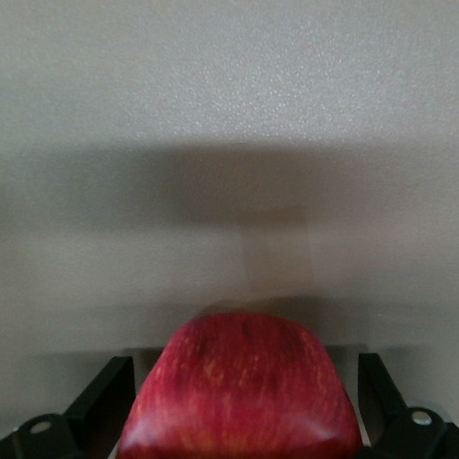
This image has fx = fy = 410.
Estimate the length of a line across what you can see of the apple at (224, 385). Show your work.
Actual span ≈ 5.5 cm
Edges: (143, 385), (341, 385)
Span in the image = 341 - 143 = 198 px
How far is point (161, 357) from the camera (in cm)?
11.8
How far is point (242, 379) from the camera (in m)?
0.104
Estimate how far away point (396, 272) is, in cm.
14.5
